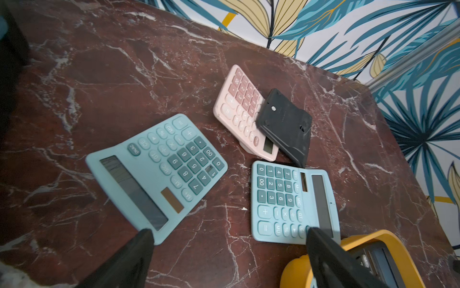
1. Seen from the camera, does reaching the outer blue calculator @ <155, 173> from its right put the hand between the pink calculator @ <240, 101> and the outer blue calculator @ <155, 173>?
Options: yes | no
yes
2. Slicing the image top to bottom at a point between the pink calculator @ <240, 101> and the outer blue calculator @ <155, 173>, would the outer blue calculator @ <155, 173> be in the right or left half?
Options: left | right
left
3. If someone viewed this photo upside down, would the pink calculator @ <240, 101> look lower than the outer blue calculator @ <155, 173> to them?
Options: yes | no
yes
